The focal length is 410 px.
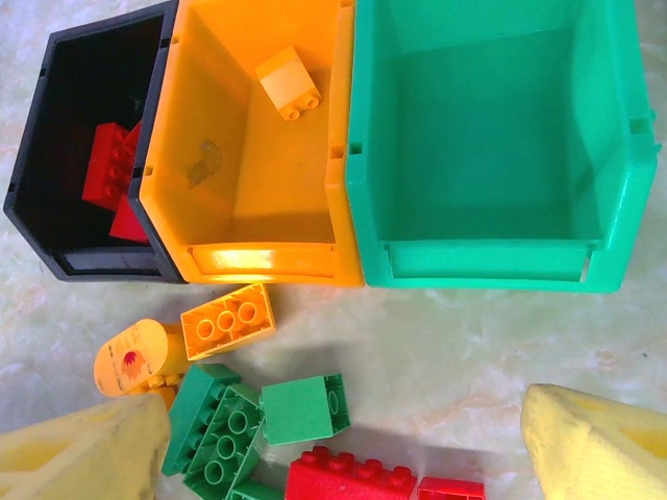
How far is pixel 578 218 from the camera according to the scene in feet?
0.699

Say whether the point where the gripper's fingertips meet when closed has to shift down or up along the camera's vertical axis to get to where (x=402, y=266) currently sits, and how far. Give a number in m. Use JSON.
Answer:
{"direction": "up", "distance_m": 0.028}

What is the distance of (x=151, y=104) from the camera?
246 millimetres

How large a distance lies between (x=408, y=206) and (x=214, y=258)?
124 mm

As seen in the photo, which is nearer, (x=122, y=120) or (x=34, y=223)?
(x=34, y=223)

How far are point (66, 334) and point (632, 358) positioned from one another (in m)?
0.394

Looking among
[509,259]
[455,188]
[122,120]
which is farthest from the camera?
[122,120]

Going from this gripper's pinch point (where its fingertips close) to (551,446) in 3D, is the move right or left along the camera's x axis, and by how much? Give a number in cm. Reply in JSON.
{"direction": "right", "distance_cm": 4.2}

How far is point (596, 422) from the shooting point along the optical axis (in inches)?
2.75

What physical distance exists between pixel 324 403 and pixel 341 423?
28 mm

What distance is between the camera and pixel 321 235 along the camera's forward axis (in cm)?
27.0

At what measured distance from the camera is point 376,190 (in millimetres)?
202

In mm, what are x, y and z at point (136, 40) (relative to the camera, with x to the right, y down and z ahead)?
(-144, -152, 289)

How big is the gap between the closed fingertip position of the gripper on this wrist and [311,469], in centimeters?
14.2

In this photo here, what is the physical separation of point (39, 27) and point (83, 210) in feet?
0.965

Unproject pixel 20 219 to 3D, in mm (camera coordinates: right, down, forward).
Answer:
(-215, -21, 273)

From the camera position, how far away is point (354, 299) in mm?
256

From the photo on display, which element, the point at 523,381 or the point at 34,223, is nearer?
the point at 523,381

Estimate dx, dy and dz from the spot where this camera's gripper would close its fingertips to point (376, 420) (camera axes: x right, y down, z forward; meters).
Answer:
(0.022, 0.062, 0.142)

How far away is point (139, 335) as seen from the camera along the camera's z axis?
267 millimetres

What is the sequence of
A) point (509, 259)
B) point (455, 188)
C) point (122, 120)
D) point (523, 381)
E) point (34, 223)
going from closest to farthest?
1. point (509, 259)
2. point (523, 381)
3. point (455, 188)
4. point (34, 223)
5. point (122, 120)

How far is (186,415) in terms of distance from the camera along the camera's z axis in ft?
0.794

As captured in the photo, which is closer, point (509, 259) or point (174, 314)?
point (509, 259)

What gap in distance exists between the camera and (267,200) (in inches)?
11.43

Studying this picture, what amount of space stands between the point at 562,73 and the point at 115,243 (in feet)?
1.131

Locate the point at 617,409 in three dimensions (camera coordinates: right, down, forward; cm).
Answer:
(5.2, 3.0, 7.5)

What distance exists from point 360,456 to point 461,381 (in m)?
0.073
